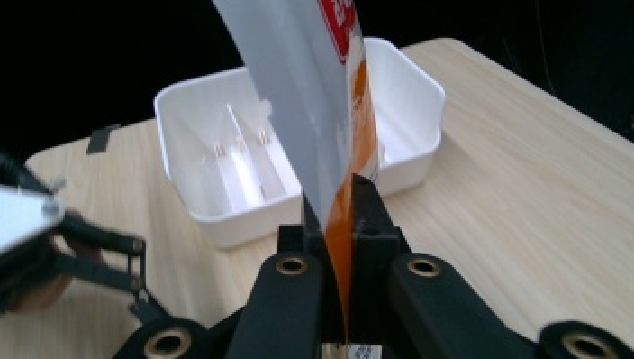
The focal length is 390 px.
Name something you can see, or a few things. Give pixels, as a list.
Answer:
- film [341,255]
- pouch [316,74]

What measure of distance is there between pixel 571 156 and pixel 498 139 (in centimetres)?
6.8

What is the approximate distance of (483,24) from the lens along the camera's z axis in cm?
140.2

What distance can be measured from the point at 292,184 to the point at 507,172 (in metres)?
0.21

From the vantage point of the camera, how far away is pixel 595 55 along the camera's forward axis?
116.5 centimetres

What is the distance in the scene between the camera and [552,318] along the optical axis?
0.935 feet

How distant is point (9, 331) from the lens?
29.1 centimetres

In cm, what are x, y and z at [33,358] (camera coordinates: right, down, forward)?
(-20.9, 13.2, 27.6)

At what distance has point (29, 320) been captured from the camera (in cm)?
29.6

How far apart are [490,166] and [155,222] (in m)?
0.33

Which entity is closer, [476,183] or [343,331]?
[343,331]

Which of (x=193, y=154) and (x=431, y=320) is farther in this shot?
(x=193, y=154)

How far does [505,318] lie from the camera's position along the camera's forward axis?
0.939ft

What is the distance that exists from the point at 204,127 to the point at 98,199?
132 mm

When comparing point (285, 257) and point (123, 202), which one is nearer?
point (285, 257)

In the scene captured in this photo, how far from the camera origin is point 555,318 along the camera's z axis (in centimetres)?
28.5

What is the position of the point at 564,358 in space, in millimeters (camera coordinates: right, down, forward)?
(33, 24, 54)

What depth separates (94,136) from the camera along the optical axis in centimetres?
46.4
